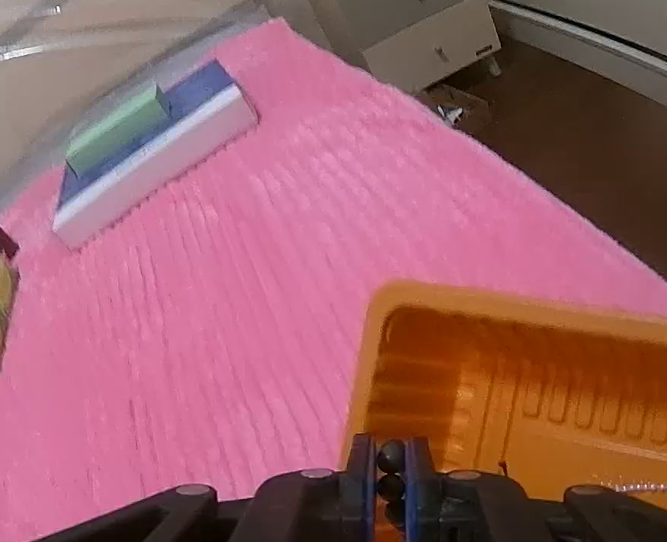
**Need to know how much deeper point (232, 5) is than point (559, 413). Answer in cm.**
116.0 cm

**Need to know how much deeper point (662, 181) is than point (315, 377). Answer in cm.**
65.0 cm

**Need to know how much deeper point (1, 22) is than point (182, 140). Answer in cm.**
46.4 cm

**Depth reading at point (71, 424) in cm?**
54.2 cm

